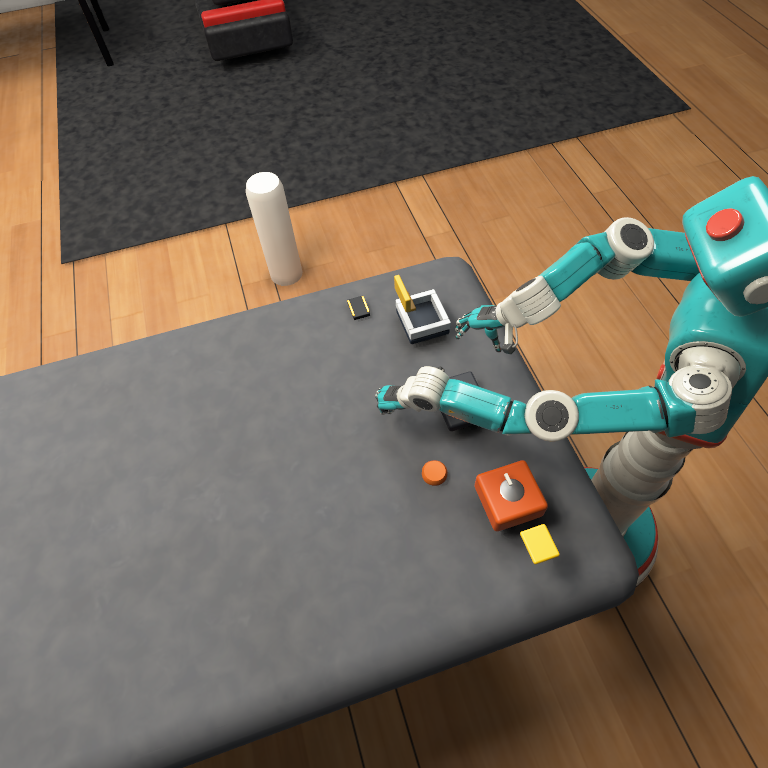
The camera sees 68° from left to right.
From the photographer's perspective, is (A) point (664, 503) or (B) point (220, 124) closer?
(A) point (664, 503)

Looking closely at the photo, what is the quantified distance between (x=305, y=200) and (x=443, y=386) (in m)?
2.041

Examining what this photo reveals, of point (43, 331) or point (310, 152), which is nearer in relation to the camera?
point (43, 331)

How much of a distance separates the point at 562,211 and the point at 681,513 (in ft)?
4.770

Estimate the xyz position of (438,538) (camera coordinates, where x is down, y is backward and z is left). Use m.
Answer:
(0.272, -1.009, -0.096)

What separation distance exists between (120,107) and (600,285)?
2.765 m

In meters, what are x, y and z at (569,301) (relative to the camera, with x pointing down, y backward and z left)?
(-0.340, -2.360, -0.765)

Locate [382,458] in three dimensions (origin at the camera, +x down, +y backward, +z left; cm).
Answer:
(14.3, -109.5, 0.3)

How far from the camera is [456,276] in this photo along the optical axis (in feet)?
4.384

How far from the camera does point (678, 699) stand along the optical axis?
1589 mm

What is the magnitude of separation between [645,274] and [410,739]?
134.7cm

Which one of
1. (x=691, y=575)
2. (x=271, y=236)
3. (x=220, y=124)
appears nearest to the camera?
(x=691, y=575)

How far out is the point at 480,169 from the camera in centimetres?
282.7

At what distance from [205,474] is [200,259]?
171.9 centimetres

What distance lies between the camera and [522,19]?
355.5 centimetres

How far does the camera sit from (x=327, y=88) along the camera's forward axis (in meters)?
3.233

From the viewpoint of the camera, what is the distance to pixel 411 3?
3717mm

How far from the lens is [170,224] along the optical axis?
2682 millimetres

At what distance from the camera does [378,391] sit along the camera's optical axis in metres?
1.108

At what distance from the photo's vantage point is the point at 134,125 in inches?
122.60

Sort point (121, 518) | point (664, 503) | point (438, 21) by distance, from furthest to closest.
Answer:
point (438, 21) > point (664, 503) > point (121, 518)

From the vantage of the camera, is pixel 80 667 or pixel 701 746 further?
pixel 701 746

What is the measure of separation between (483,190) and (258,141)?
1211 millimetres
